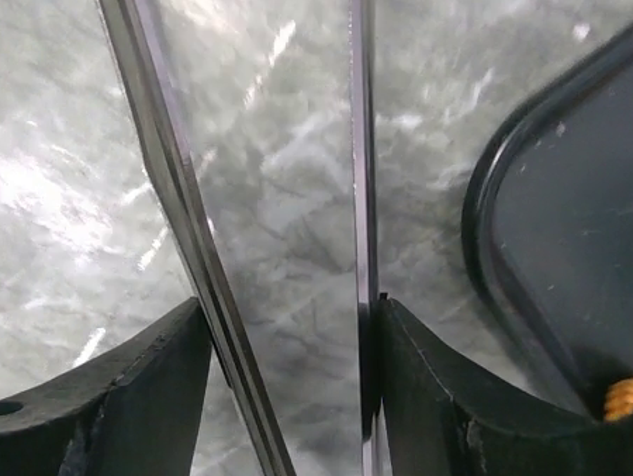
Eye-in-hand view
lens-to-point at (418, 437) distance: 8.9 cm
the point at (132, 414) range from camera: 8.7 cm
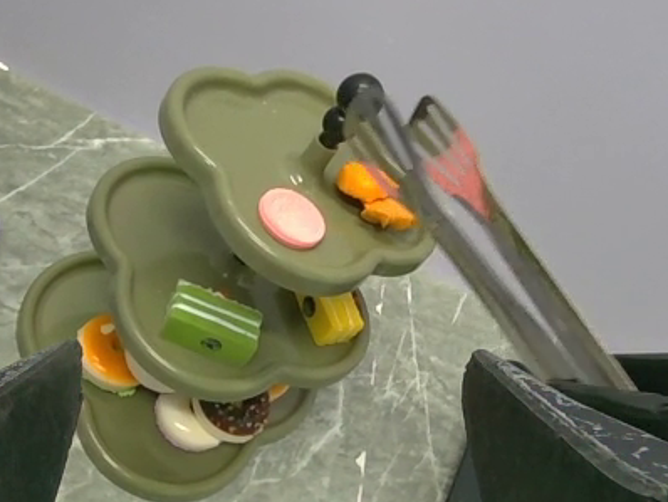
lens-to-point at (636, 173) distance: 72.1 cm
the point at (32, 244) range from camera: 60.1 cm
